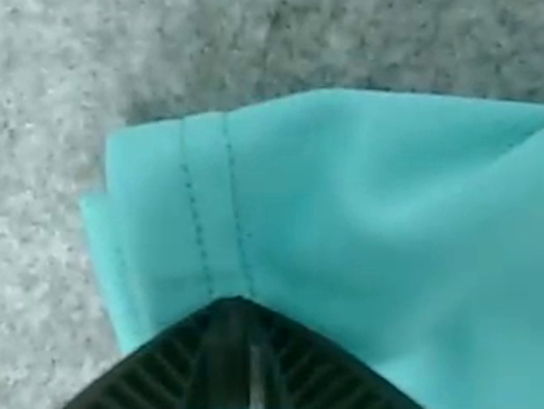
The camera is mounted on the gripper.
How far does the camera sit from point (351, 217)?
11.2 cm.
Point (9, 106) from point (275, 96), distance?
Roughly 4.3 cm.
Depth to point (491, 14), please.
Somewhere near 11.3 cm.
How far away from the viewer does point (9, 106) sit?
Approximately 12.1 cm.
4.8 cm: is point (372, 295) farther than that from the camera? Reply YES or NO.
YES.
